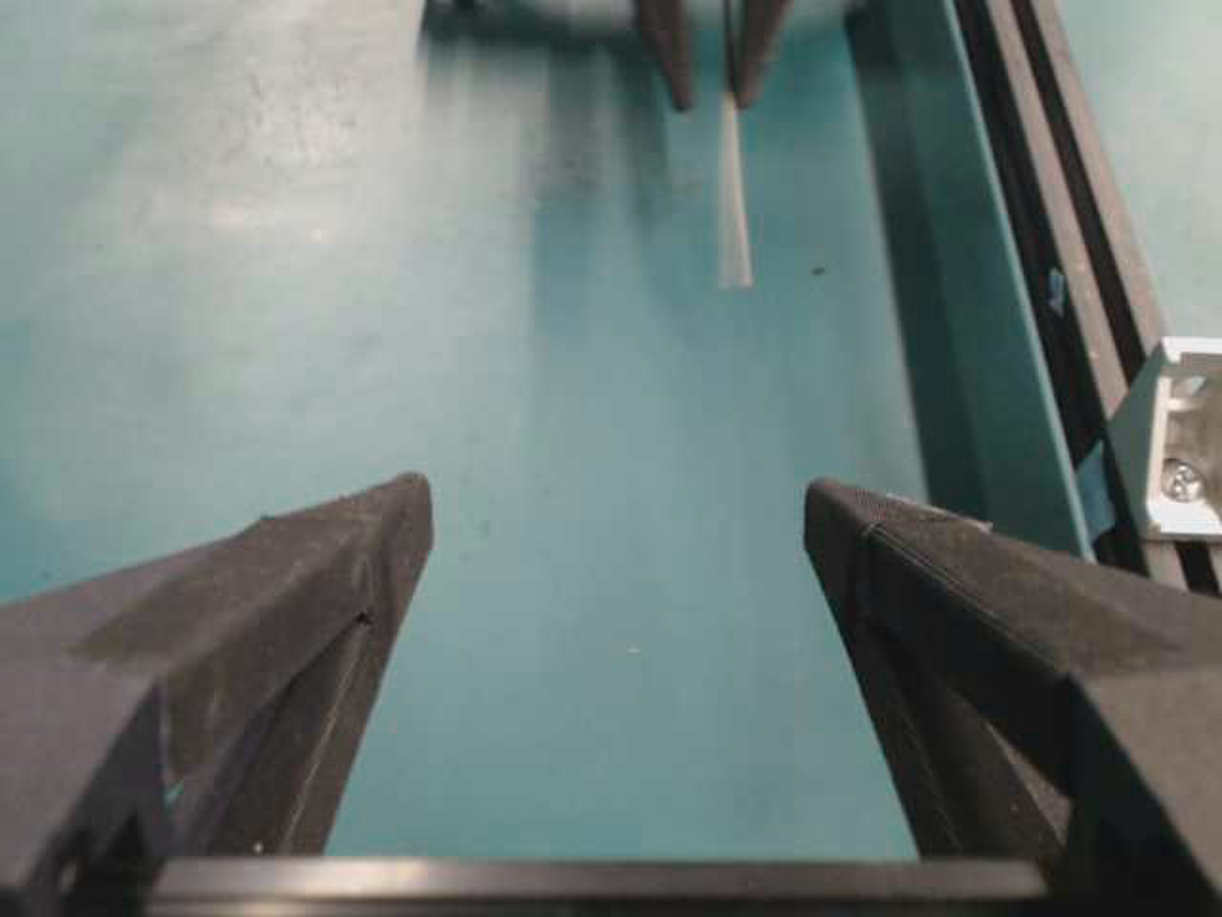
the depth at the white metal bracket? The white metal bracket sits about 23.4 centimeters away.
